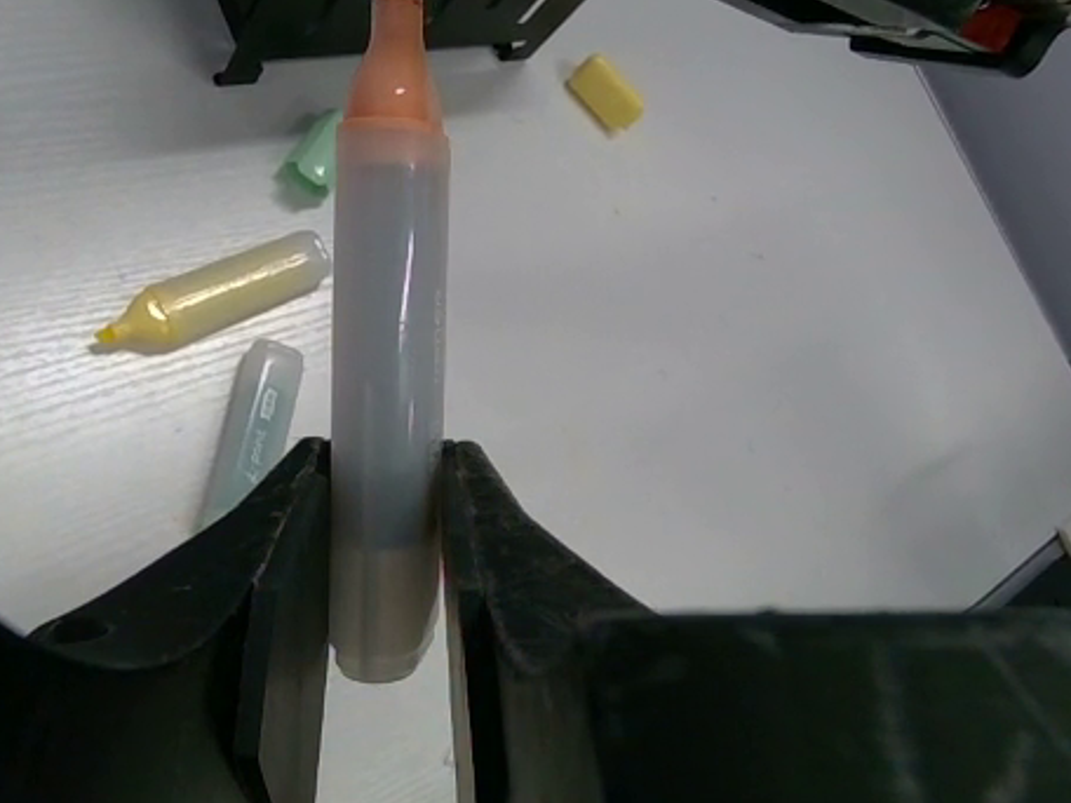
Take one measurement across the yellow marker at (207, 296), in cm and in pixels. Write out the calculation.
Actual size ≈ 2.6 cm
Opposite edges: (196, 269), (221, 330)
Apparent size = √((221 - 196)² + (330 - 269)²) = 66 px
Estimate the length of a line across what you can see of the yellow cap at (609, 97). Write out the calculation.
Actual size ≈ 4.6 cm
Opposite edges: (577, 65), (635, 123)
Apparent size = √((635 - 577)² + (123 - 65)²) = 82 px
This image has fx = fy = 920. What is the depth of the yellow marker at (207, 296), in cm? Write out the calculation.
Depth = focal length × actual size / apparent size = 920 × 2.6 / 66 = 36.2 cm
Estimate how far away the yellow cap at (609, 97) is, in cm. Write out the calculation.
Depth = focal length × actual size / apparent size = 920 × 4.6 / 82 = 51.6 cm
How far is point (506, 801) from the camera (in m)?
0.031
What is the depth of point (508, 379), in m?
0.427
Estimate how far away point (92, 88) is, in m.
0.373
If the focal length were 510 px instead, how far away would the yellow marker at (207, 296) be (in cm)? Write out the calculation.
Depth = focal length × actual size / apparent size = 510 × 2.6 / 66 = 20.1 cm
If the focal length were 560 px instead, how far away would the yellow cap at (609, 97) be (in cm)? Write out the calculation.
Depth = focal length × actual size / apparent size = 560 × 4.6 / 82 = 31.4 cm
